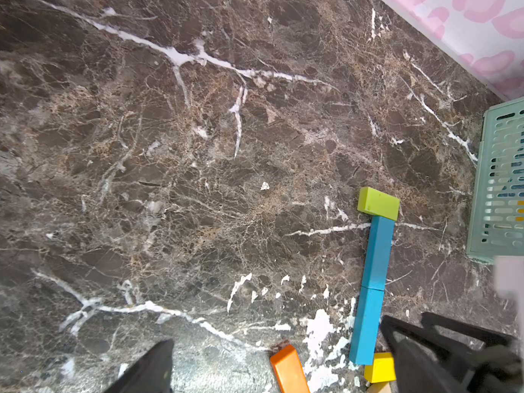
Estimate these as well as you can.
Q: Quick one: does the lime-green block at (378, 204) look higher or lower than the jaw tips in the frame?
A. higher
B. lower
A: A
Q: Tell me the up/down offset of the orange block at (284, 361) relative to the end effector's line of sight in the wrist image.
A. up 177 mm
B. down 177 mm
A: B
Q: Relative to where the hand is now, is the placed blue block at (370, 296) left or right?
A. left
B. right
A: B
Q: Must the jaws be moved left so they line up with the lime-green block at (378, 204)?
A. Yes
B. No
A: B
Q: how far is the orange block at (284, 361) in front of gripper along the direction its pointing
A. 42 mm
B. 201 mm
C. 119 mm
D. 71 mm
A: C
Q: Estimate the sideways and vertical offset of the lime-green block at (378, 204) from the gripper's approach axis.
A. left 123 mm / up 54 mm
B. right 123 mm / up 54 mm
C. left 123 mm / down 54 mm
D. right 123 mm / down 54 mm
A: D
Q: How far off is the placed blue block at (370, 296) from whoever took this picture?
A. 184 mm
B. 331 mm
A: B
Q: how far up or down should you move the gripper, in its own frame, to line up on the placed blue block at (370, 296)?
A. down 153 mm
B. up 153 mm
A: A
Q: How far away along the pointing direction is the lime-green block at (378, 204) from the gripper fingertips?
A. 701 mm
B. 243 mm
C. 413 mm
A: B
